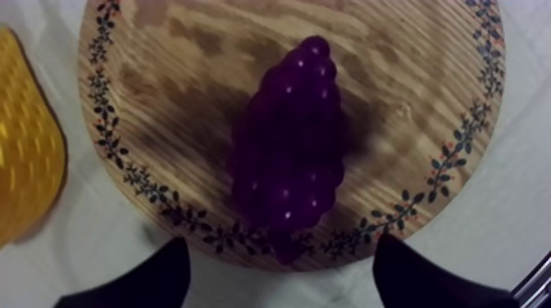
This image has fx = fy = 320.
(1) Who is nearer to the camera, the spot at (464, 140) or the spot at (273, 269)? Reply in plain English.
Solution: Should be the spot at (464, 140).
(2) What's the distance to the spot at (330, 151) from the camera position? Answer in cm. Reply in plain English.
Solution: I'd estimate 21.4 centimetres.
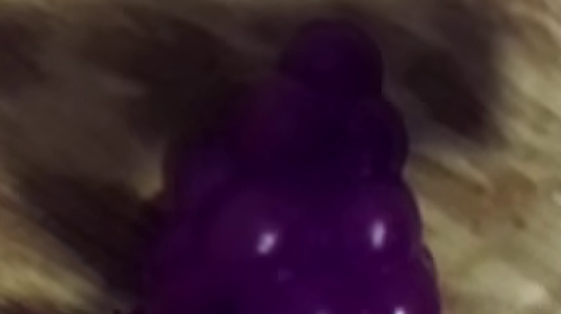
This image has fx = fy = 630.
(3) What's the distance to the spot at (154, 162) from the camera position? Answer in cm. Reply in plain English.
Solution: I'd estimate 14.1 centimetres.
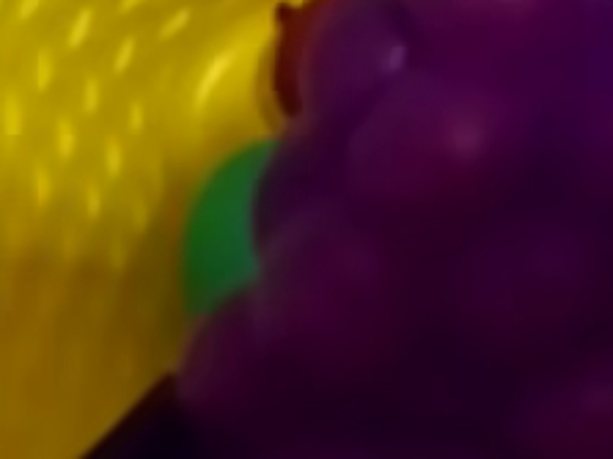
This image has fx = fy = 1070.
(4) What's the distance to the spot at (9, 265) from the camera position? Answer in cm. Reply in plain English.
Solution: I'd estimate 26.6 centimetres.
